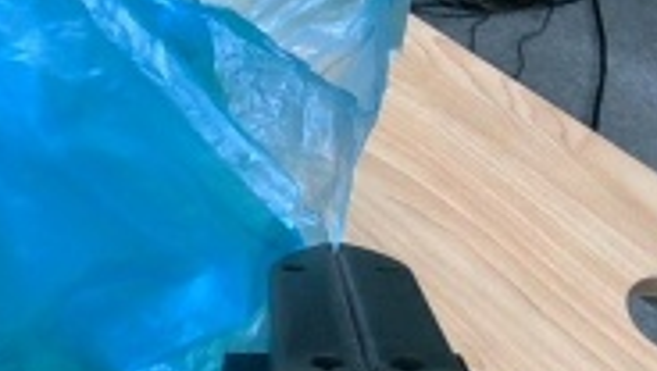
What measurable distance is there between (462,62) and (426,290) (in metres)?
0.20

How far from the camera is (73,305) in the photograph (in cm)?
11.0

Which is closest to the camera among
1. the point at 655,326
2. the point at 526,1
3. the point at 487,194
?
the point at 655,326

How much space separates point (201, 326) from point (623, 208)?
0.39 metres

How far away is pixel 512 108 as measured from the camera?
20.00 inches

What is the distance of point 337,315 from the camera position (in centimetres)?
8.9

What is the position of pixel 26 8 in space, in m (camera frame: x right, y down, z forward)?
(-0.043, -0.025, 0.110)

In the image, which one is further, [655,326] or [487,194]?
[487,194]

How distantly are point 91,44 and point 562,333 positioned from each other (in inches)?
12.83

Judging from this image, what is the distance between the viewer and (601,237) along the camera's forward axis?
17.12 inches

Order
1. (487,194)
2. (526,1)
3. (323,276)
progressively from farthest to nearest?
(526,1) > (487,194) > (323,276)

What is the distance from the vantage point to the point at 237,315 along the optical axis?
0.374 feet

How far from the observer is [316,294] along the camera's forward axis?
0.310 ft

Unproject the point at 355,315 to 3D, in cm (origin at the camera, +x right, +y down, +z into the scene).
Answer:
(0.3, 1.5, 9.0)

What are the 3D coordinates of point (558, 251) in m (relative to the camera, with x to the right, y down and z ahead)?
(0.121, 0.036, 0.424)

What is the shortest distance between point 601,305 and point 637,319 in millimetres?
18

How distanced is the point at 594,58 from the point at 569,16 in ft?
0.49

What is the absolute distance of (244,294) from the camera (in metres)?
0.12

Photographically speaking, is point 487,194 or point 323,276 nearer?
point 323,276

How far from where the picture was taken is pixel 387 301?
0.308ft

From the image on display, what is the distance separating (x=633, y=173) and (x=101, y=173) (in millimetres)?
424

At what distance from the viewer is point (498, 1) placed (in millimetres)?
1762
